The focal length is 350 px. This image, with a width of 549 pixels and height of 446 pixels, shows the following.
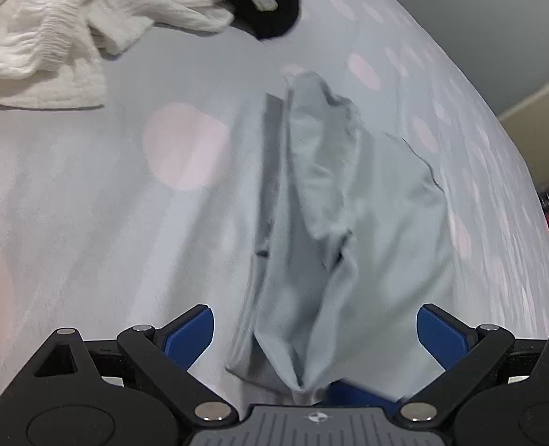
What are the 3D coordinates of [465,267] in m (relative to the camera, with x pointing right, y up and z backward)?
(0.250, -0.059, -0.410)

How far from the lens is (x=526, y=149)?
1846mm

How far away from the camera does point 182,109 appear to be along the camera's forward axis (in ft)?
0.79

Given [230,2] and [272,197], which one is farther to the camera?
[230,2]

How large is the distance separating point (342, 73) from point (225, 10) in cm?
18.9

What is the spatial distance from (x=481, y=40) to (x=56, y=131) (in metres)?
2.15

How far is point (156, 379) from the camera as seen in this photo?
72 mm

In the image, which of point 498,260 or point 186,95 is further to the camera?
point 498,260

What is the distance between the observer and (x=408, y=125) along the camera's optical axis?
489 millimetres

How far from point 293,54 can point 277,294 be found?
29.1 centimetres

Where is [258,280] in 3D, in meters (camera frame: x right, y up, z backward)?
(-0.010, -0.036, -0.218)

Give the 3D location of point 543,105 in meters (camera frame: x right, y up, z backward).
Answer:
(1.629, 0.746, -1.597)

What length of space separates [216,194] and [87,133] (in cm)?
9.4

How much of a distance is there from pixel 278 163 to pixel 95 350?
21.3 cm

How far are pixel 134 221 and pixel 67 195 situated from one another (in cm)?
4.2

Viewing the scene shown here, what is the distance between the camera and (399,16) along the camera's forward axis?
2.810ft

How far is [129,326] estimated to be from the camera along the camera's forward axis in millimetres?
164

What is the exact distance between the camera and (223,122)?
25.8 centimetres

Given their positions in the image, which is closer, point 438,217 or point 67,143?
point 67,143

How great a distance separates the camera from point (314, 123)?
0.871 feet

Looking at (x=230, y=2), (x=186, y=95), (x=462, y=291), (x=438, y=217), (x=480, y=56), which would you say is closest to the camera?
(x=186, y=95)

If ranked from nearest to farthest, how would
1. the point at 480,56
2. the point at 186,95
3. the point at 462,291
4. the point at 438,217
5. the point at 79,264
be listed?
the point at 79,264, the point at 186,95, the point at 438,217, the point at 462,291, the point at 480,56

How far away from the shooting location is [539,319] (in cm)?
57.4
